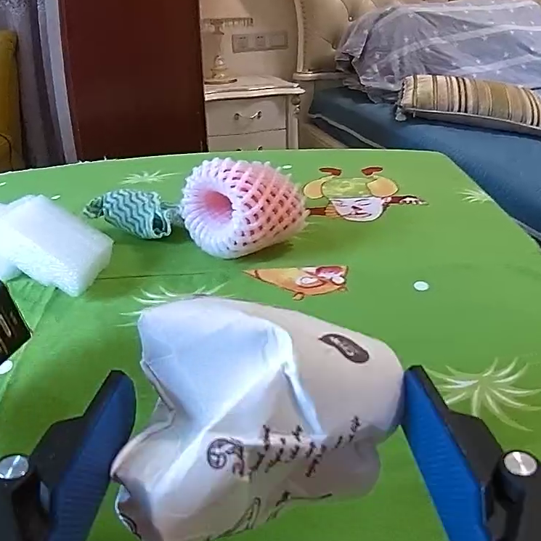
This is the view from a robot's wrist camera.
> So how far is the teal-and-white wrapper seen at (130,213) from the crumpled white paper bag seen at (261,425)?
12.1 inches
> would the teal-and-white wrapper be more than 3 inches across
no
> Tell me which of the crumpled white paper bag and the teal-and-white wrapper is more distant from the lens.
the teal-and-white wrapper
